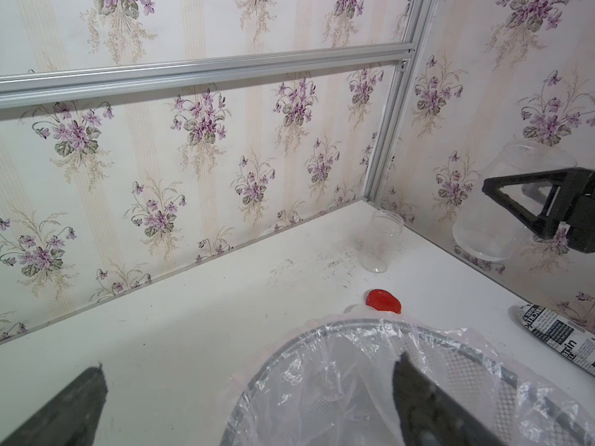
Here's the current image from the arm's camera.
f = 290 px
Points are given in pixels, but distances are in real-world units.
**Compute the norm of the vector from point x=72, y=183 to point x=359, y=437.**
511 millimeters

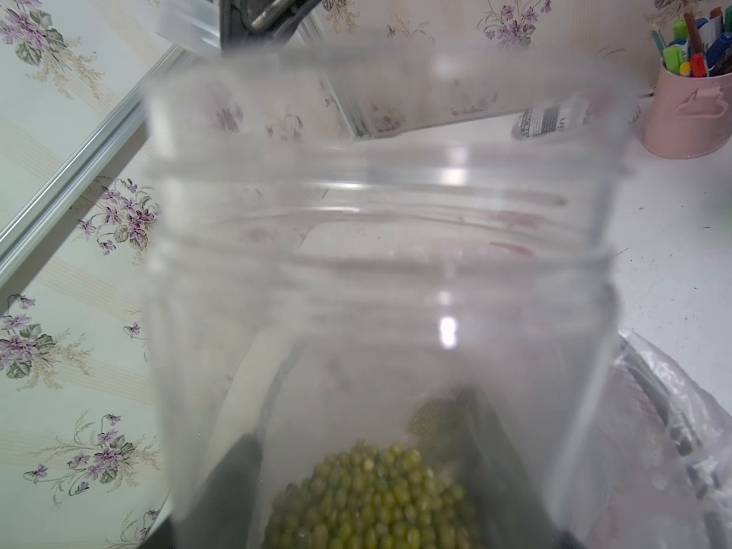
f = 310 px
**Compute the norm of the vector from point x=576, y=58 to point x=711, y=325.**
491 millimeters

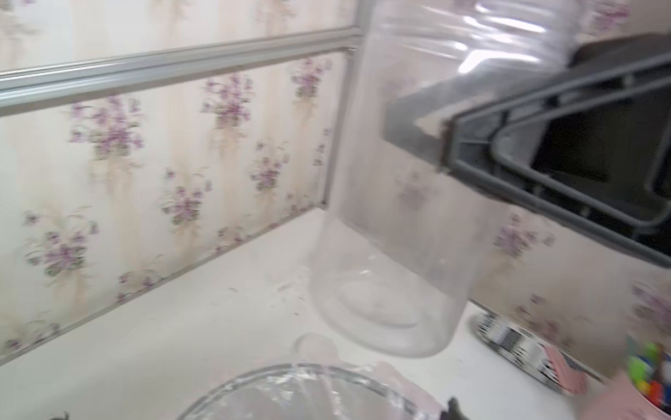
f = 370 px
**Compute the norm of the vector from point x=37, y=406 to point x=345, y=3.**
870 millimeters

